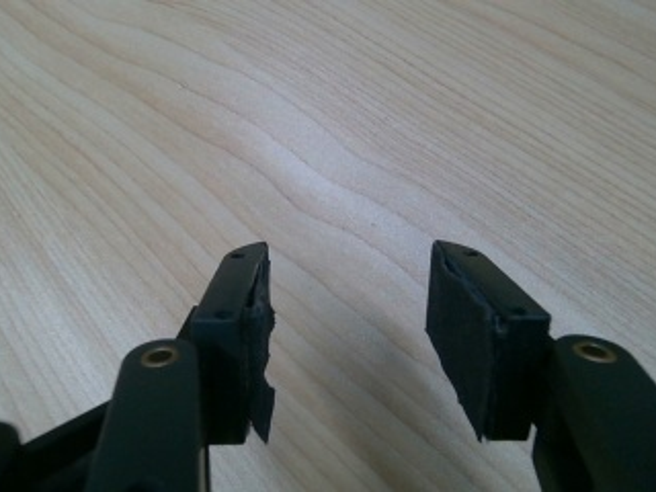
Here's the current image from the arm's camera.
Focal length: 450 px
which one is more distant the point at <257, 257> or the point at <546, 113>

the point at <546, 113>

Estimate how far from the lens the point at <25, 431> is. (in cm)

11.8 cm

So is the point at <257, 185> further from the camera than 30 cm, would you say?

no

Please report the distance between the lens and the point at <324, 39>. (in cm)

17.3 cm

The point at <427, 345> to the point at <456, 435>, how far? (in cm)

2.4 cm

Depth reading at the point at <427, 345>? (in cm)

12.4 cm

